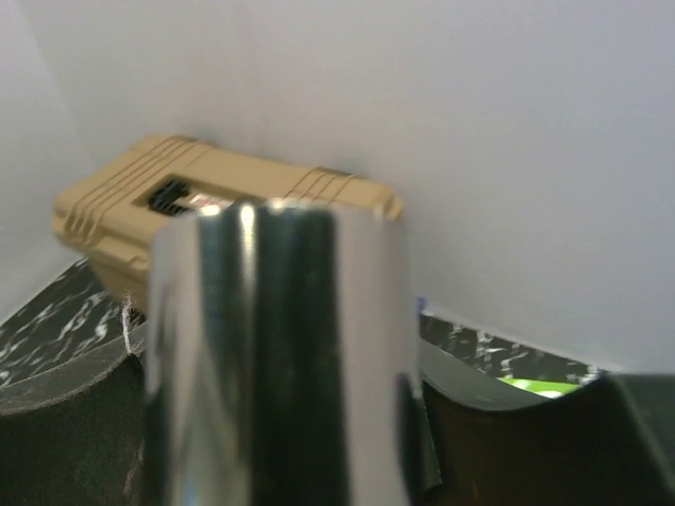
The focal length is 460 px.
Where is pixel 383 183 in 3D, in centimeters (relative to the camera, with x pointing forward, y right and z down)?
(61.6, 5.9, -9.2)

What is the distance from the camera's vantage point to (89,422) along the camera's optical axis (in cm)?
6.8

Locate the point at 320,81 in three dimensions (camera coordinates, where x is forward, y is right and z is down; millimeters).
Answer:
(570, -23, -213)

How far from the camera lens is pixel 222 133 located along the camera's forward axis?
2.271 feet

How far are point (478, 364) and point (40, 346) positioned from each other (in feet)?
2.148

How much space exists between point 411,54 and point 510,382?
0.414 m

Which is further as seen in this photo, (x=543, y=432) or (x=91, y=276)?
(x=91, y=276)

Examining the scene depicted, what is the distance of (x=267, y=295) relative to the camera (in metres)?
0.086

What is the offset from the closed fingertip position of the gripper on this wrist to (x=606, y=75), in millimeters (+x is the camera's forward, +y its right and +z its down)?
(290, 265, -181)

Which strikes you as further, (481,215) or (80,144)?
(80,144)

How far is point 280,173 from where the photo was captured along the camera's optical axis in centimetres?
59.7

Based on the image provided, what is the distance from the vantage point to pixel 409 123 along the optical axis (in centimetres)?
55.0

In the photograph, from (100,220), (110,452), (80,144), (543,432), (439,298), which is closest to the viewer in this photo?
(543,432)

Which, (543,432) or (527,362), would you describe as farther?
(527,362)

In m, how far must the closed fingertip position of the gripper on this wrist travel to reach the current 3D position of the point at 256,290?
0.063

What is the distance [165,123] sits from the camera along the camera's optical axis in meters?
0.730

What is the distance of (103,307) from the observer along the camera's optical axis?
73.2cm

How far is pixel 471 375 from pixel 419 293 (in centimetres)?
61.7

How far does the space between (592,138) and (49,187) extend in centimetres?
84.3

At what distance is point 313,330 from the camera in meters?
0.086

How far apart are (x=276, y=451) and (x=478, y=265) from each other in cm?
57.3

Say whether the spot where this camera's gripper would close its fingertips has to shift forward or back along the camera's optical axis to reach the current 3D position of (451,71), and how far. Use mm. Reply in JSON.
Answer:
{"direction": "forward", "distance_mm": 347}

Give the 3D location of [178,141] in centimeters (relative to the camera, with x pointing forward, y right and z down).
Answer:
(67.7, -24.2, -16.9)

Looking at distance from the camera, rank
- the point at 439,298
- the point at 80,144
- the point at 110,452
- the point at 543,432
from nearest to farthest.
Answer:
1. the point at 543,432
2. the point at 110,452
3. the point at 439,298
4. the point at 80,144

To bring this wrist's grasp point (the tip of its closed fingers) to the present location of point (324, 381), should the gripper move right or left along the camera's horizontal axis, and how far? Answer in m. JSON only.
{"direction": "right", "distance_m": 0.019}

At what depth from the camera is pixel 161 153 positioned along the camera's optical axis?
0.655 metres

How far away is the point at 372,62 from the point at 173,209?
29.5cm
